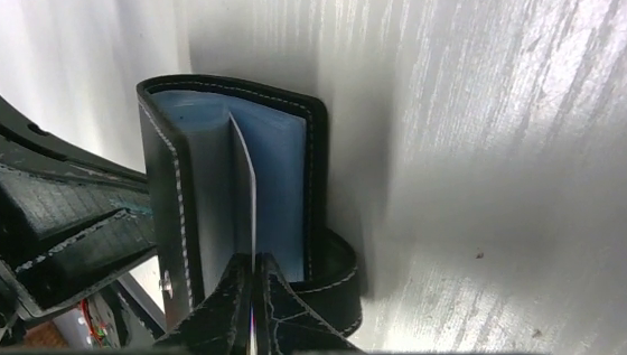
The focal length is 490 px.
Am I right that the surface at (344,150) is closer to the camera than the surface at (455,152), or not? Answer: No.
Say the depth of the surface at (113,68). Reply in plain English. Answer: The depth is 9.3 inches.
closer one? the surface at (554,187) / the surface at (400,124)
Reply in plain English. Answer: The nearer one is the surface at (554,187).
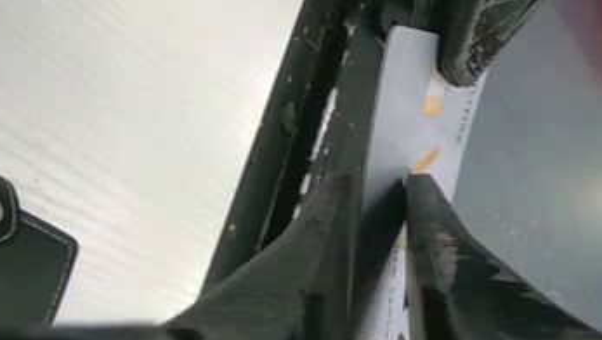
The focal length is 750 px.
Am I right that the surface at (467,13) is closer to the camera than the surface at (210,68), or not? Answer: Yes.
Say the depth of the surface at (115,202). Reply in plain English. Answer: The depth is 13.0 inches.
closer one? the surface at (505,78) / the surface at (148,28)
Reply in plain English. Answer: The nearer one is the surface at (148,28).
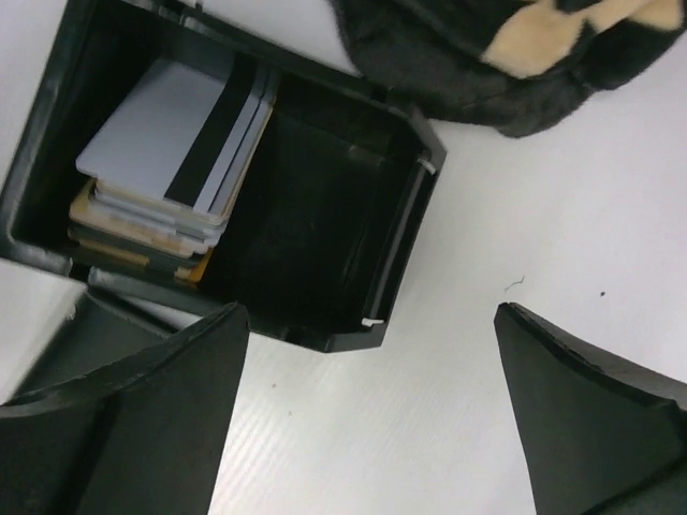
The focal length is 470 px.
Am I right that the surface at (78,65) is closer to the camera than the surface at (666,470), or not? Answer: No.
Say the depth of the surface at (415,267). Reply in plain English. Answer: The depth is 11.7 inches.
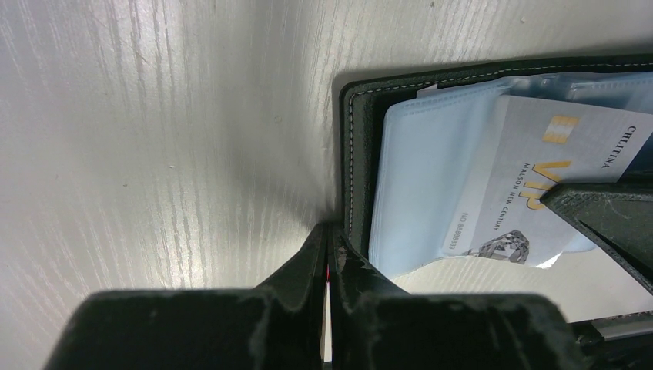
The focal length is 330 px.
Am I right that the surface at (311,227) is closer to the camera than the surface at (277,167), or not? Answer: No.
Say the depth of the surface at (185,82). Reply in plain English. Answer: The depth is 3.9 inches.
